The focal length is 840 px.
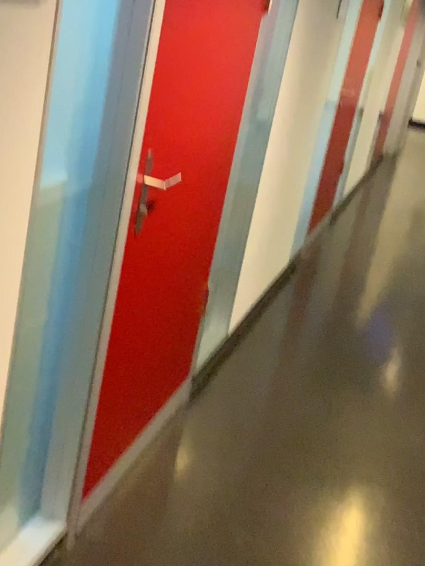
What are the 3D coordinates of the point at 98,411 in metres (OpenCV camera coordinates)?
(-0.33, 0.36, 2.43)

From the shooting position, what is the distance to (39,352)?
2.10 metres

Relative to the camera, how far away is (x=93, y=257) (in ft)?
6.92

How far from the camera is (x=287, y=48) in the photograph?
3.35m

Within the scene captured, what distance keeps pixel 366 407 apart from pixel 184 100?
1799 millimetres

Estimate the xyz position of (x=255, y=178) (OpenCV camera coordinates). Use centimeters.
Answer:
(18, -42, 339)

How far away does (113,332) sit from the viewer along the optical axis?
7.59 ft

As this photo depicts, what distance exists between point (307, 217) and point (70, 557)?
2915 millimetres

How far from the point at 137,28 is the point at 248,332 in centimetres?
236

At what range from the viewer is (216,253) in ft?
10.6

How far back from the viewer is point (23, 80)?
1.44 metres

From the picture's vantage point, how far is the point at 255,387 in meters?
3.56

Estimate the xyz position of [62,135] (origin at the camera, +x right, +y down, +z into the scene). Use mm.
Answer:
(-340, -335, 1889)

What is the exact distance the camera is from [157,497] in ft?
8.92

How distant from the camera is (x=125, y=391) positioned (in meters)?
2.58
